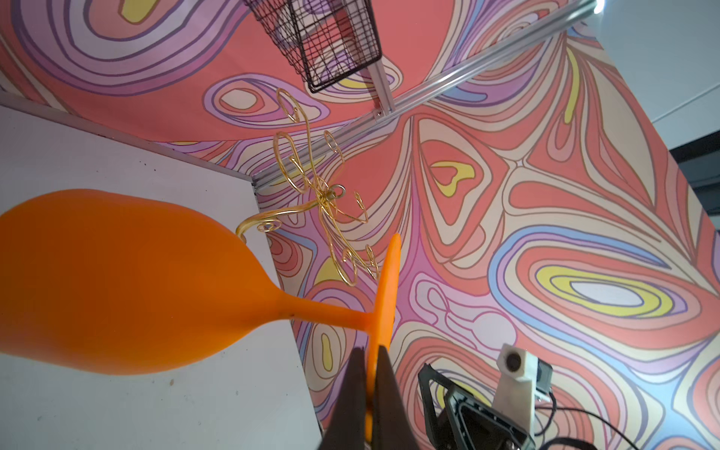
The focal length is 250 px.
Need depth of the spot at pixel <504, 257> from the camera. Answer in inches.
23.4 in
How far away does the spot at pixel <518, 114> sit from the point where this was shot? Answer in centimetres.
61.3 cm
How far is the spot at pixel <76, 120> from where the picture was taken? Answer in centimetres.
39.5 cm
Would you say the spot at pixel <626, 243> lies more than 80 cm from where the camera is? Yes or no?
No
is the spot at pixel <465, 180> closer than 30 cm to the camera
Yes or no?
No
